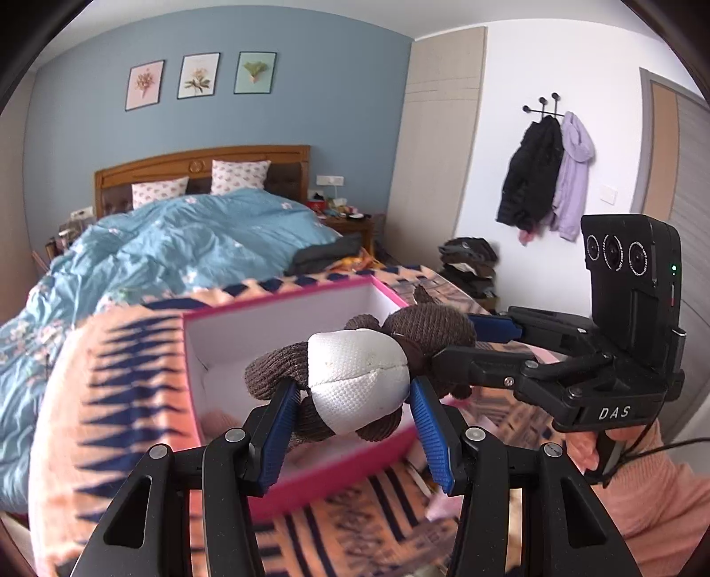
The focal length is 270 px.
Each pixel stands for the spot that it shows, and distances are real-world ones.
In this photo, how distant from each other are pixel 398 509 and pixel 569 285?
151.9 centimetres

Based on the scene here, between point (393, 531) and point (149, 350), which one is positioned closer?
point (393, 531)

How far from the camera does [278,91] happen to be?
1559 mm

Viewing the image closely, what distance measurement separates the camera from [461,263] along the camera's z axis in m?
1.627

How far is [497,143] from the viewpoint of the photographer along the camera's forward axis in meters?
1.353

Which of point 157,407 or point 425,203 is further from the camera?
point 425,203

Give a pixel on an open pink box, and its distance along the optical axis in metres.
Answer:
(284, 306), 0.381 metres

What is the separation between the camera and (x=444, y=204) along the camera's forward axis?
191.1 cm

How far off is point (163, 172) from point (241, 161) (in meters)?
0.642

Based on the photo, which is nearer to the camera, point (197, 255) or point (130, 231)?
point (197, 255)

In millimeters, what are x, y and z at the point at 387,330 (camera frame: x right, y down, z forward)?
(17, 10, 144)

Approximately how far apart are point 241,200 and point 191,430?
153.6cm

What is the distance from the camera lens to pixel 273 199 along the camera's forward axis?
157.1 cm

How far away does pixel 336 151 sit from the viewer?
2.032 m

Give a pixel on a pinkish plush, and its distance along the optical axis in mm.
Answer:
(218,421), 223 mm

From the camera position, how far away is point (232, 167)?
1.594 metres

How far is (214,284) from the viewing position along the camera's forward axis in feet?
2.408

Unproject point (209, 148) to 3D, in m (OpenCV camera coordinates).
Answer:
(-1.113, -1.235, 1.577)

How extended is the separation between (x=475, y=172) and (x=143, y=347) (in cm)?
199.7
